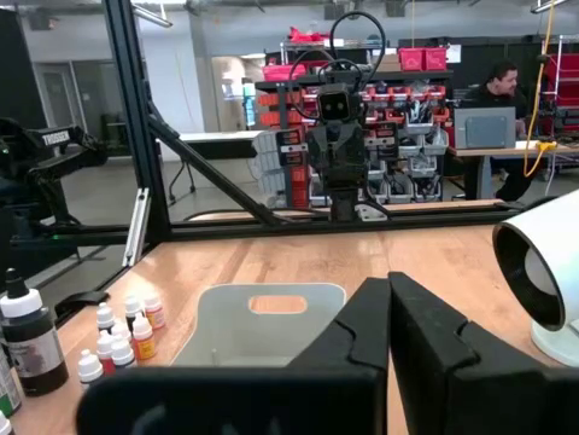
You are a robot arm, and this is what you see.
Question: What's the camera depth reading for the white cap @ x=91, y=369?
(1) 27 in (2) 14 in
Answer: (2) 14 in

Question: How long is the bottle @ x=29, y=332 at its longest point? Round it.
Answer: 5 in

